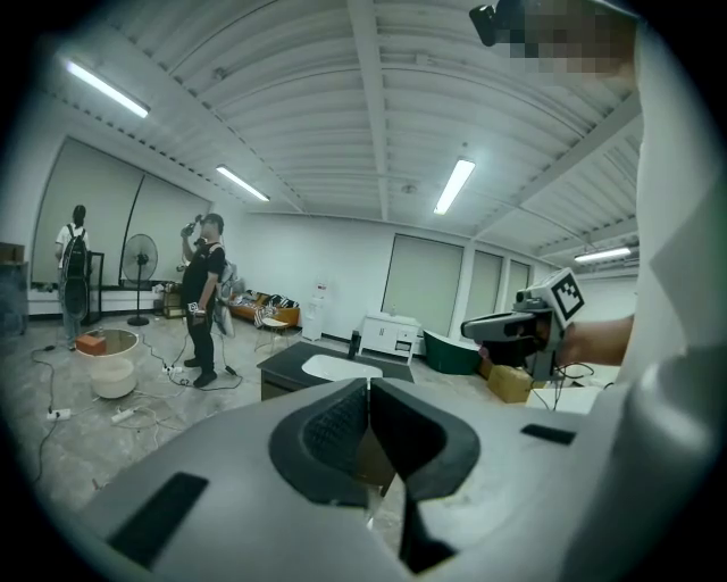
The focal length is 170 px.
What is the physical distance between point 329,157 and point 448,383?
3.871 m

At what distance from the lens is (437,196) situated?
2.454 meters

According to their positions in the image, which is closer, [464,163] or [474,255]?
[464,163]

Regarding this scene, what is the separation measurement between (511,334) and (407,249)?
3.631 m

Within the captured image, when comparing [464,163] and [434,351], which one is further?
[434,351]

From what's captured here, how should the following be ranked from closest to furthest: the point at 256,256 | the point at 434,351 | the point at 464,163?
the point at 464,163, the point at 434,351, the point at 256,256

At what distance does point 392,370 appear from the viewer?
104.9cm

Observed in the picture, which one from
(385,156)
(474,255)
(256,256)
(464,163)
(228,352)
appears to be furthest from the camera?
(256,256)

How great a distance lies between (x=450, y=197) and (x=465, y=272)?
1.973 metres

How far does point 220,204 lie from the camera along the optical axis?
10.666 feet

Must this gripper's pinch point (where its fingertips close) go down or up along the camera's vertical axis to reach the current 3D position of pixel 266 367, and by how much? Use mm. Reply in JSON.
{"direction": "down", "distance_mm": 328}

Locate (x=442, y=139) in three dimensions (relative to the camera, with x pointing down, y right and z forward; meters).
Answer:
(-1.629, 0.826, 1.375)

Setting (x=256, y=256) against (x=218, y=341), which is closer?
(x=218, y=341)

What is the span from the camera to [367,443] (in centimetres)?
67.3

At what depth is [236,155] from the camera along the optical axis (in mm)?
1850

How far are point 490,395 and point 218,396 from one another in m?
3.505

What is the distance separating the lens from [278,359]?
0.872 meters

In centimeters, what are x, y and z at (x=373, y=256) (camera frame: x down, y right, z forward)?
(-77.4, 17.9, 368.2)

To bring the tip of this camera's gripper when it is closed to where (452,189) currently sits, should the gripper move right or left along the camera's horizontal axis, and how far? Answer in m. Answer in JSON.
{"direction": "right", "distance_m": 1.028}

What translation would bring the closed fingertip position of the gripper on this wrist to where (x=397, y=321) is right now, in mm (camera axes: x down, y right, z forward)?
(485, 578, 2966)

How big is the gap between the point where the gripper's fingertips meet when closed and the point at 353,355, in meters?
1.081

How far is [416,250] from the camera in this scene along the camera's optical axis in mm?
3593

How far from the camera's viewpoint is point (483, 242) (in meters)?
3.303

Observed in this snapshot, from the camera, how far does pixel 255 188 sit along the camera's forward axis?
7.953ft

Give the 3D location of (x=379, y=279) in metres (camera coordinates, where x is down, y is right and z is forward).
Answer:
(-0.274, 0.324, 3.672)

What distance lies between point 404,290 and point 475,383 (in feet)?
7.408

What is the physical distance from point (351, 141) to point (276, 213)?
3.029m
